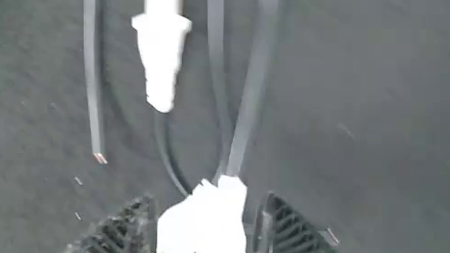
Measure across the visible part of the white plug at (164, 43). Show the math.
Actual size: about 2.0 cm
Edge pixels: (137, 37), (182, 47)
Size in pixels = sqrt((182 - 137)^2 + (47 - 37)^2) = 46 px
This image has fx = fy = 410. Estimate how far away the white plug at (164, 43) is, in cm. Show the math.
Depth = focal length * actual size / size in pixels = 410 * 2.0 / 46 = 17.8 cm
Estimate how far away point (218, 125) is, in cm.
19.5
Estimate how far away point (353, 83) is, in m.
0.19
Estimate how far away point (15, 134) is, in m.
0.19
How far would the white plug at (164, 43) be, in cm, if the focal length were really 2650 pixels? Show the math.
Depth = focal length * actual size / size in pixels = 2650 * 2.0 / 46 = 115.2 cm
